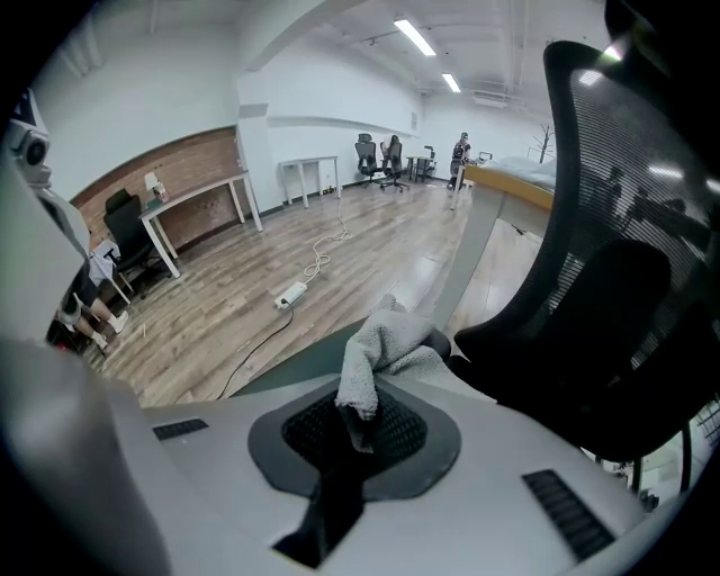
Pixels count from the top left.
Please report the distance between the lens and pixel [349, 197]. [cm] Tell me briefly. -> Pixel [349, 197] sits 287.9 cm from the camera.
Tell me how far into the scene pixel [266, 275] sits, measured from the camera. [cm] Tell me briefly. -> The range from the camera to pixel [266, 275] is 124.1 cm.
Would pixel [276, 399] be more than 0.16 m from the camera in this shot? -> no
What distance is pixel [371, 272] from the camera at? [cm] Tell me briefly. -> Measured from the camera, pixel [371, 272] is 123.0 cm away.
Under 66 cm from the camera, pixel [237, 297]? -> no
